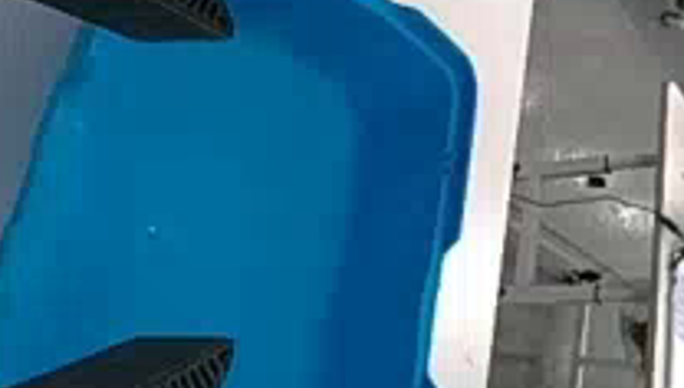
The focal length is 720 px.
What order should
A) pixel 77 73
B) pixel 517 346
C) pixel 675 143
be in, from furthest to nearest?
pixel 517 346
pixel 675 143
pixel 77 73

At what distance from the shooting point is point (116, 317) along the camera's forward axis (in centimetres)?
34.6

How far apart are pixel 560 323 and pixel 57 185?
229.1 cm

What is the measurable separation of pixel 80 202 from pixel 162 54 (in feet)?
0.272

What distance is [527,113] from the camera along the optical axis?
2.252m

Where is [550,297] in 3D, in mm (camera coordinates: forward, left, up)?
(1329, -402, -200)

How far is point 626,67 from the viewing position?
2.932m

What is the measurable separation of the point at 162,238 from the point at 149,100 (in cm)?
6.6

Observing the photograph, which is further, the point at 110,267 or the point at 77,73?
the point at 110,267

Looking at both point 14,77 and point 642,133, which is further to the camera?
point 642,133

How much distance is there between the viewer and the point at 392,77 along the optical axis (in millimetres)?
451

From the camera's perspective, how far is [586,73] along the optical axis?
2.625 metres

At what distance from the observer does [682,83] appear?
3.548 metres

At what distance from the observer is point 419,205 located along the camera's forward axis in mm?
436

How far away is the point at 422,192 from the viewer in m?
0.438

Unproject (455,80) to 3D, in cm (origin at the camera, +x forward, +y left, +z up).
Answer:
(44.7, -7.3, 7.2)

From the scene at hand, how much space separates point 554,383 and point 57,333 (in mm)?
2220

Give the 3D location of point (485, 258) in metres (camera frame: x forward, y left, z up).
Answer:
(0.595, -0.122, -0.054)

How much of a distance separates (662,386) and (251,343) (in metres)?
0.900

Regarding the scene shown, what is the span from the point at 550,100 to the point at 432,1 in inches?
76.39

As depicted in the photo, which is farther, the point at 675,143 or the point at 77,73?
the point at 675,143

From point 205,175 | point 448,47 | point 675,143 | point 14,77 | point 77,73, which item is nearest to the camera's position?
point 77,73

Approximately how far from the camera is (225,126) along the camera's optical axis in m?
0.395
